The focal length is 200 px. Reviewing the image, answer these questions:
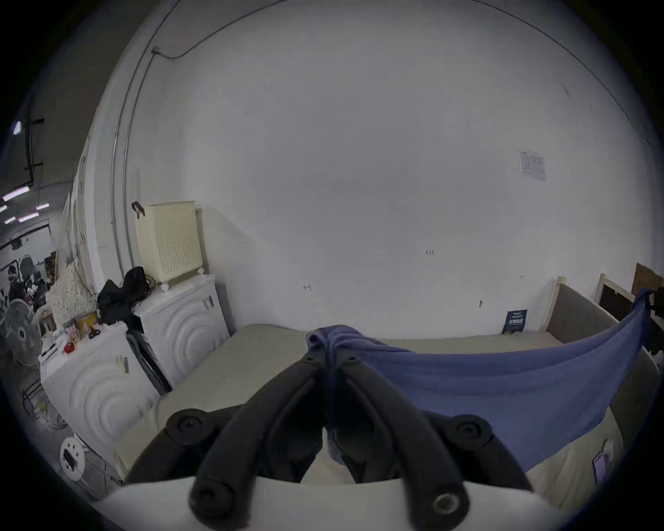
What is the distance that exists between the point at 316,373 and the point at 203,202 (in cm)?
142.6

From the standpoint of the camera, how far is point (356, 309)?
40.89 inches

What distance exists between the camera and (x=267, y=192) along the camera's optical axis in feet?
3.242

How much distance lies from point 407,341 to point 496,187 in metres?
0.920

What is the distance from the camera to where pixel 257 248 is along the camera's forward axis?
109.2 cm

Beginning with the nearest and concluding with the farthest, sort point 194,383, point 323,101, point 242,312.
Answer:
1. point 194,383
2. point 323,101
3. point 242,312

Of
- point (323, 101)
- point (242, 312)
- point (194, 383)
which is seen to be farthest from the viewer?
point (242, 312)

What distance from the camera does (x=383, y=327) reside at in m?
1.026

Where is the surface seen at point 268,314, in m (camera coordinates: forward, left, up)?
(1.199, 0.414, -0.307)

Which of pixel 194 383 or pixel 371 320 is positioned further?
pixel 371 320

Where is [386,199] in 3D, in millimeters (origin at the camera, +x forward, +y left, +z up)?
(860, -250, 312)

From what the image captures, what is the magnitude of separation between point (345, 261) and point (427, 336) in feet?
2.059

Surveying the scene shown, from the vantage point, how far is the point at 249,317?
124.9cm

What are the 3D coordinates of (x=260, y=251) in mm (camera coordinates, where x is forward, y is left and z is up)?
(1093, 420, 89)

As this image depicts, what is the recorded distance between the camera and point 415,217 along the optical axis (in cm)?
84.8

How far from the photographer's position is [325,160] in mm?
875

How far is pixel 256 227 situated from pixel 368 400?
3.692 feet

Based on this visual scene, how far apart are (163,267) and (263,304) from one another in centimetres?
65.9

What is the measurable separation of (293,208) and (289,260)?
27.9 cm

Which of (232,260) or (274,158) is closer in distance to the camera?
(274,158)

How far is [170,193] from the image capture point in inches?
45.65

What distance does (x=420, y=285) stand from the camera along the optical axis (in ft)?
3.018

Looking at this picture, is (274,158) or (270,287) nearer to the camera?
(274,158)
